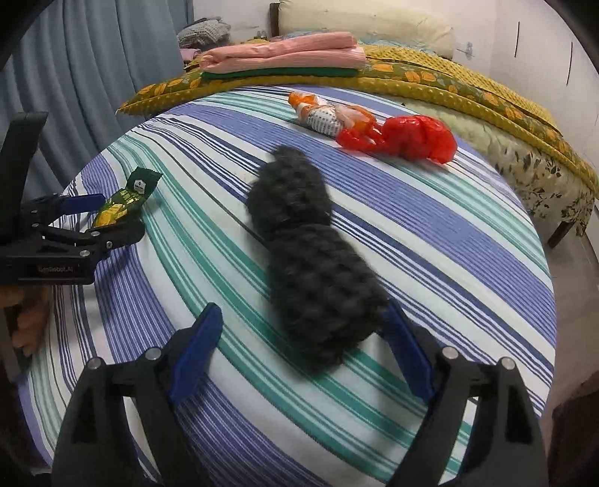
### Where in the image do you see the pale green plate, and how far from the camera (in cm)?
not found

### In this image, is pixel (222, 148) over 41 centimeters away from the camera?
no

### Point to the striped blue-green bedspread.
(449, 232)

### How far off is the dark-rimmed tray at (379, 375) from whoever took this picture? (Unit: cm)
no dark-rimmed tray in view

